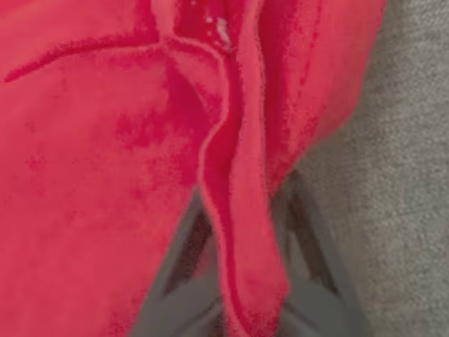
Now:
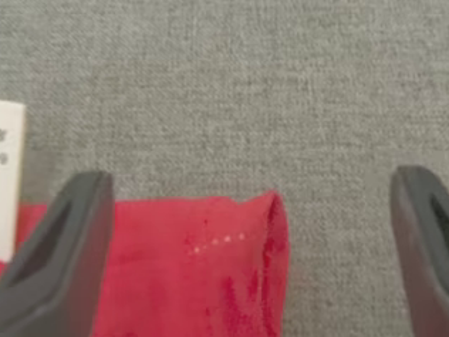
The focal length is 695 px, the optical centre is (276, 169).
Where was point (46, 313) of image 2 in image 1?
on the gripper
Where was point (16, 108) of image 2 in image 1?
out of view
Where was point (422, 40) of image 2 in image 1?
out of view
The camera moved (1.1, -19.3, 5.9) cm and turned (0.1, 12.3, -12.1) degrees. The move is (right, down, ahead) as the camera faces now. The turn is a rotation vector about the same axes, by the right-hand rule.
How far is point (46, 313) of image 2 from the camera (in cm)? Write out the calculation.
Same point in image 1: it moves with the camera, so can't triangulate
Depth ≈ 8.3 cm
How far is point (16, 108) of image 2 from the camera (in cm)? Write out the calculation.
Same point in image 1: out of view, so can't triangulate
Depth ≈ 13.5 cm
